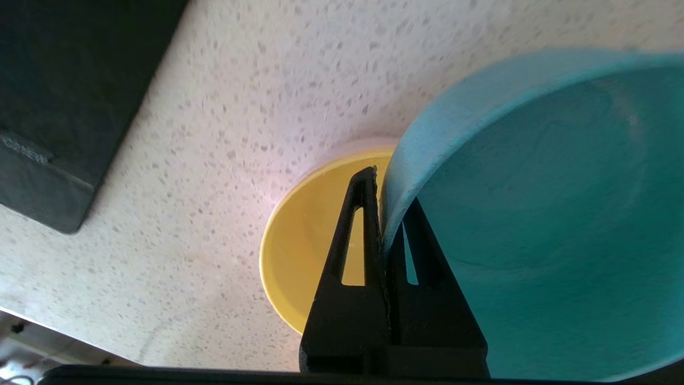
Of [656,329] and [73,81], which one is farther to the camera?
[73,81]

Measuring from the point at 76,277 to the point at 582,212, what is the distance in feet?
1.02

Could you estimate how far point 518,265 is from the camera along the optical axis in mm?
160

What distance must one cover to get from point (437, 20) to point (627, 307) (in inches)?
5.92

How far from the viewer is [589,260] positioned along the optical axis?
14.8 cm

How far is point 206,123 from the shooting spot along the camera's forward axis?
19.6cm

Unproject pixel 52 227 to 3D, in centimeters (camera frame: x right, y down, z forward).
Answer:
(-18.5, 2.0, 21.7)

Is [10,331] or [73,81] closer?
[73,81]

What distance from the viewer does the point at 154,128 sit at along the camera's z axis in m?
0.20

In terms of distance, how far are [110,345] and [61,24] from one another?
0.777ft

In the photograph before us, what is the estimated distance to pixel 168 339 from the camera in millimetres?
275

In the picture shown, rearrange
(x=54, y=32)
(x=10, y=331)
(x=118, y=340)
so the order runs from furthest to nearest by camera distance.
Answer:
(x=10, y=331), (x=118, y=340), (x=54, y=32)

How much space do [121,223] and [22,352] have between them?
64.98 inches

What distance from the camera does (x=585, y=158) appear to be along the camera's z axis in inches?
5.32

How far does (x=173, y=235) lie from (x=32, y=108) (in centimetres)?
10.2

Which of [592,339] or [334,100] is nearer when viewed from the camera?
[592,339]

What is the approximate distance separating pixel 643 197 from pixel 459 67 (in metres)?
0.10

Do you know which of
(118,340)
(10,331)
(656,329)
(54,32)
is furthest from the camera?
(10,331)

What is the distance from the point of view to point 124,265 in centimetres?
24.0

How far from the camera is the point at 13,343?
4.310 ft

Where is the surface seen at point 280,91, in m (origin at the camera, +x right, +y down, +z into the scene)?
(-0.035, -0.057, 0.189)

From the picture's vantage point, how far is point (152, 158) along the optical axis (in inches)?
8.06

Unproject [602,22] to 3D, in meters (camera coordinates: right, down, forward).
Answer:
(0.131, -0.089, 0.175)
